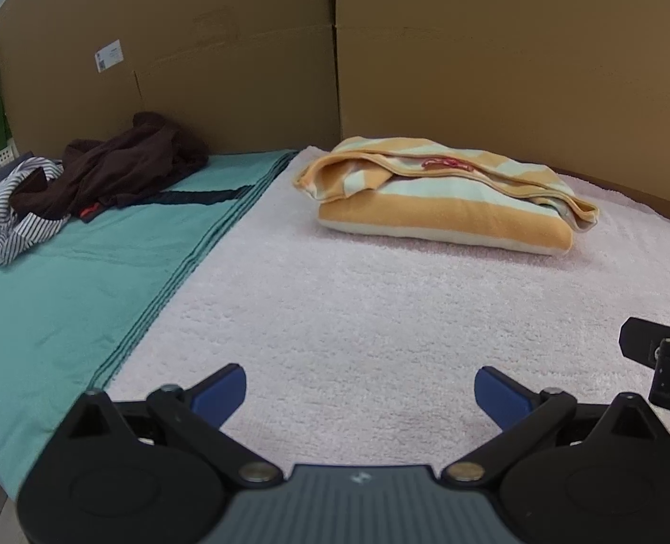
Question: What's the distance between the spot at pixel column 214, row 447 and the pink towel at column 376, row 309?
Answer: around 16.0 centimetres

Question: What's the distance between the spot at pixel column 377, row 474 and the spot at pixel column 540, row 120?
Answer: around 39.2 centimetres

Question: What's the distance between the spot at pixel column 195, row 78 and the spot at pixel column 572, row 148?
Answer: around 49.4 centimetres

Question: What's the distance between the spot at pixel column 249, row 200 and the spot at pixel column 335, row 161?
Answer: around 12.0 centimetres

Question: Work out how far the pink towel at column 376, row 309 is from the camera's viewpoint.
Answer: around 21.8 centimetres

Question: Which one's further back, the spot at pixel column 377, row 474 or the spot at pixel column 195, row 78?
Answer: the spot at pixel column 195, row 78

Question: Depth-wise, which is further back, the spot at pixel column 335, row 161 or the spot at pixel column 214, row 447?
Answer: the spot at pixel column 335, row 161

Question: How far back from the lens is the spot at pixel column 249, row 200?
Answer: around 35.8 centimetres

